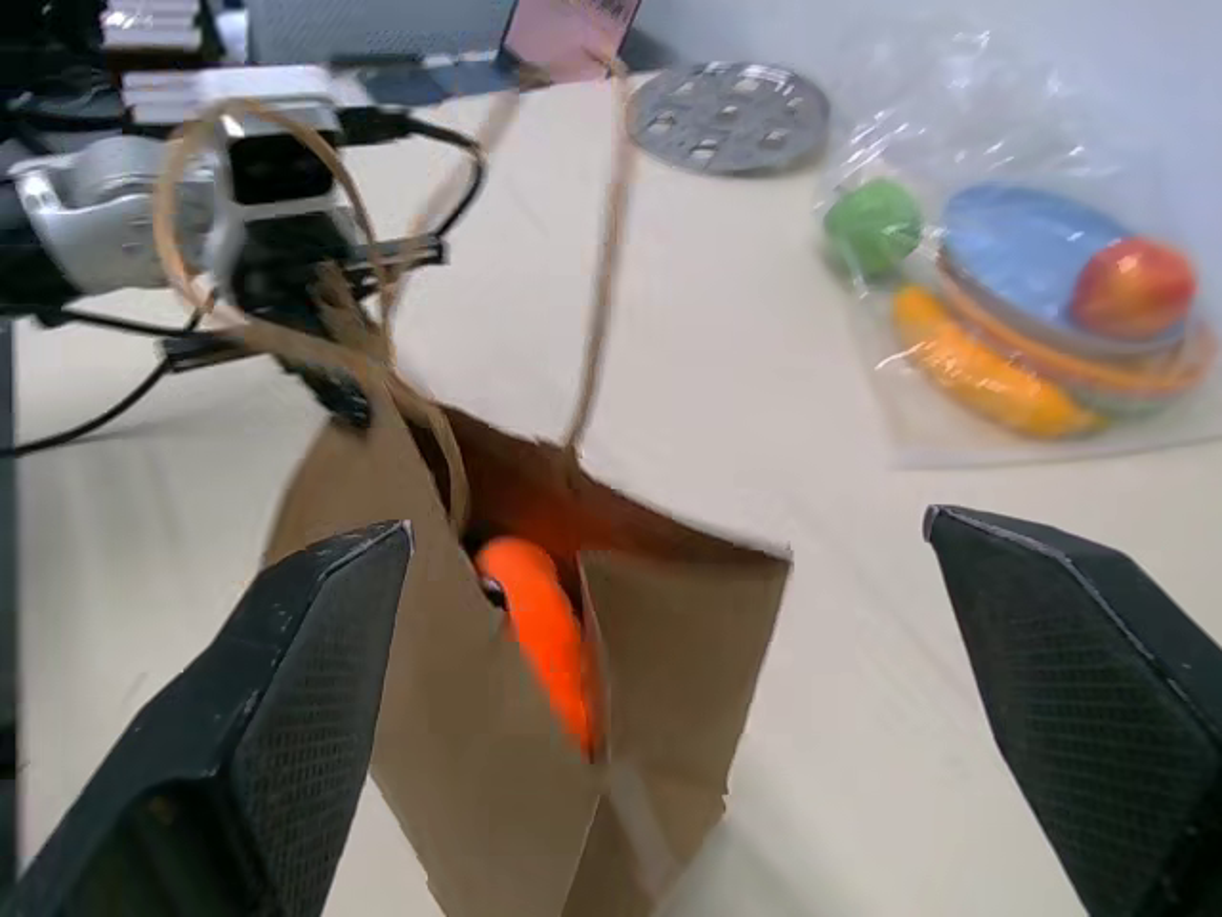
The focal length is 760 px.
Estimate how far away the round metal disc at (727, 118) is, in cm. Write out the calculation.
Physical size ~ 19.8 cm
Endpoints: (631, 118), (827, 118)
Size in pixels = 827 - 631 = 196 px
Depth = focal length * physical size / size in pixels = 760 * 19.8 / 196 = 76.8 cm
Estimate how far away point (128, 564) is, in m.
0.373
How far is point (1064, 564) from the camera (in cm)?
7.4
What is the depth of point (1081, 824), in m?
0.072
